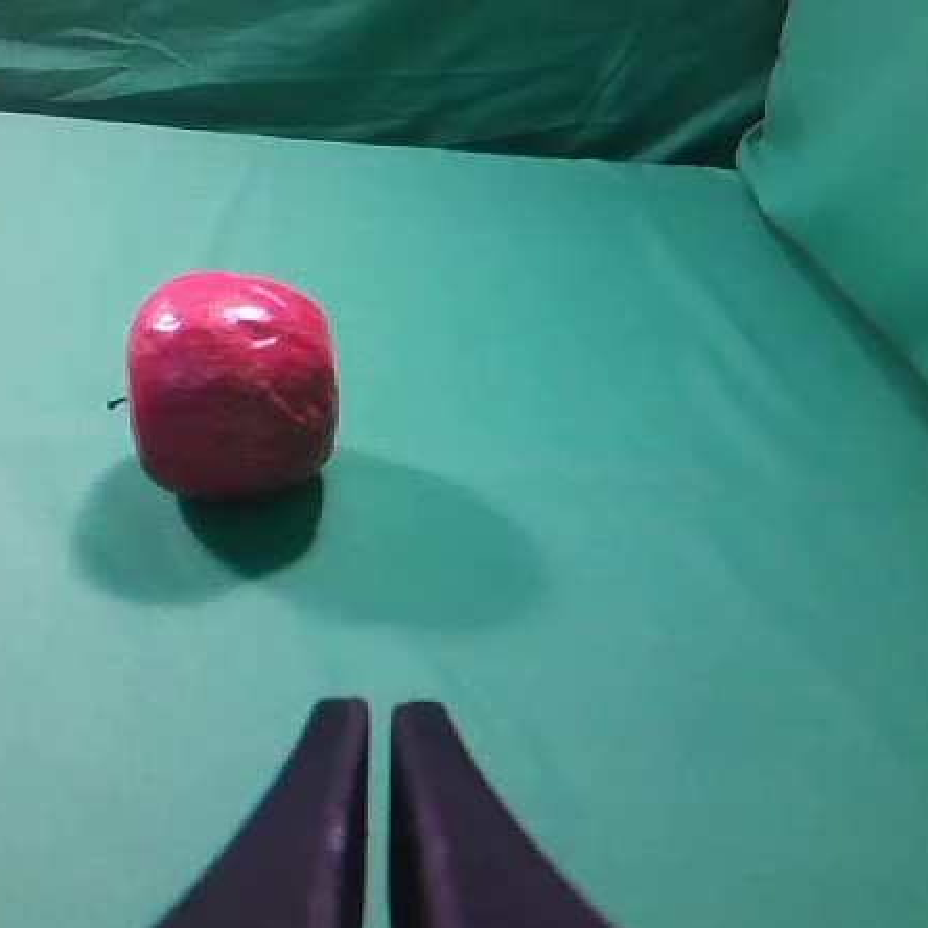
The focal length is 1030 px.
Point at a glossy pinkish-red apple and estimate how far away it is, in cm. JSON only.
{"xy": [235, 381], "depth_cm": 32.5}
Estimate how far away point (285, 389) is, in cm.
33.1
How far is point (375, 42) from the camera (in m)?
0.681
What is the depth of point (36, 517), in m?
0.363
